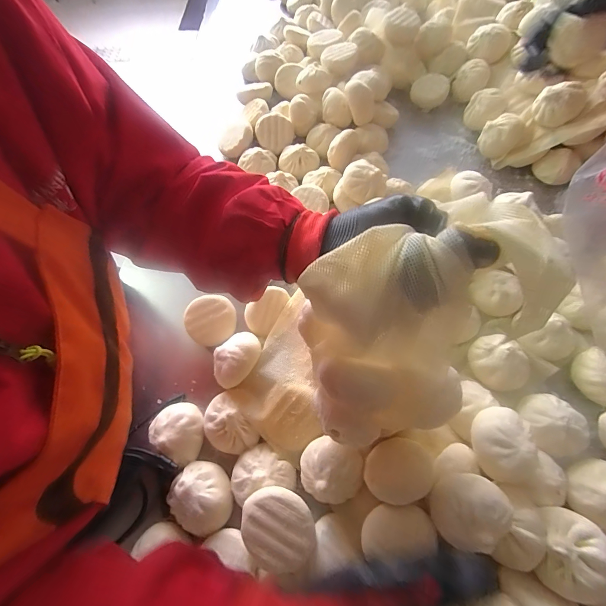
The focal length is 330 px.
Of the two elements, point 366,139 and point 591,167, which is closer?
point 591,167

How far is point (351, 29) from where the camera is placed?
750 millimetres

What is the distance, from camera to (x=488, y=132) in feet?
2.012

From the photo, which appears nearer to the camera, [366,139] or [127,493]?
[127,493]

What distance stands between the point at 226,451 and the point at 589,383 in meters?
0.479

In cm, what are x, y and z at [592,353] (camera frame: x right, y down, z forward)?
(37.9, 6.5, 46.2)

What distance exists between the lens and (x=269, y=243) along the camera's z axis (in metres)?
0.260

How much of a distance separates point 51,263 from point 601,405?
61.9cm

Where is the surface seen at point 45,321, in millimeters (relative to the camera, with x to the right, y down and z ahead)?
(-152, 10, 187)

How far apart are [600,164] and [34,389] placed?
61.9 centimetres

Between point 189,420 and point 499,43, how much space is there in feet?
2.994

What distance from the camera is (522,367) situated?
460 millimetres

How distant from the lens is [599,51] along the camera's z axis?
1.585ft

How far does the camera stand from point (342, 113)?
0.647m

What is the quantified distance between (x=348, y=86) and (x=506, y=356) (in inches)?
21.47

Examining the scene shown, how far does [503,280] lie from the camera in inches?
19.58

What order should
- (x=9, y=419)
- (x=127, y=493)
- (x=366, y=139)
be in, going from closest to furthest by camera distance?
(x=9, y=419) → (x=127, y=493) → (x=366, y=139)

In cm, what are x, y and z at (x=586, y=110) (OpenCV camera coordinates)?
(46.5, -31.8, 56.0)

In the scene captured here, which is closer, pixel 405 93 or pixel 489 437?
pixel 489 437

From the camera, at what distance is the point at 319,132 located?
26.37 inches

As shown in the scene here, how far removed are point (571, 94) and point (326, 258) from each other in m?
0.625

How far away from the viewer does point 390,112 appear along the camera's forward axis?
678mm

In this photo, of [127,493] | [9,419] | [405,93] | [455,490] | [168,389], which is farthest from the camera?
[405,93]
